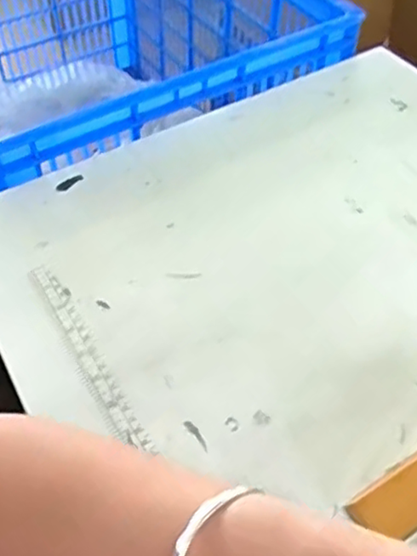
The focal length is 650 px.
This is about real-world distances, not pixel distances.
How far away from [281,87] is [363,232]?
244mm

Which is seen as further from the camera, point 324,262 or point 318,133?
point 318,133

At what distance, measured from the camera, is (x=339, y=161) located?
0.651 meters

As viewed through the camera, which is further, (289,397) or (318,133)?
(318,133)

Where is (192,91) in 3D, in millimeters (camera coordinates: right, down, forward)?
(-17, -206, 703)

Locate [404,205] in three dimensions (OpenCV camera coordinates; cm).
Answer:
(18.1, -6.8, 61.4)

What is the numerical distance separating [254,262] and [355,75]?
0.305 metres

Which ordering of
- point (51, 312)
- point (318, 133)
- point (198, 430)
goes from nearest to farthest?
point (198, 430), point (51, 312), point (318, 133)

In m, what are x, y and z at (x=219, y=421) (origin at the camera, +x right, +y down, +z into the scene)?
(0.008, 0.103, 0.481)

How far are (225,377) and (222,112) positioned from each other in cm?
33.9

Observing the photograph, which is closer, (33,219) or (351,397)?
(351,397)

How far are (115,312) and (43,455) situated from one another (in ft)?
0.777

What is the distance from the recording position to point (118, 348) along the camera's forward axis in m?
0.523

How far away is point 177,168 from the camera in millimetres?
655

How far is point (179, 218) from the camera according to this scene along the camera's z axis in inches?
23.92

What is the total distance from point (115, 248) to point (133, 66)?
0.925 metres

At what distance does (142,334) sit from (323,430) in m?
0.158

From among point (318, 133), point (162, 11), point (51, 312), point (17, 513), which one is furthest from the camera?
point (162, 11)

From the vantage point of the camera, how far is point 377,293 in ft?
1.784

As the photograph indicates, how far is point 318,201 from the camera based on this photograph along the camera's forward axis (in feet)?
2.021

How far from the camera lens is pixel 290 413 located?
0.483m

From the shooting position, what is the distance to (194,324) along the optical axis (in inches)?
20.97

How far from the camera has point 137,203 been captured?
24.47 inches
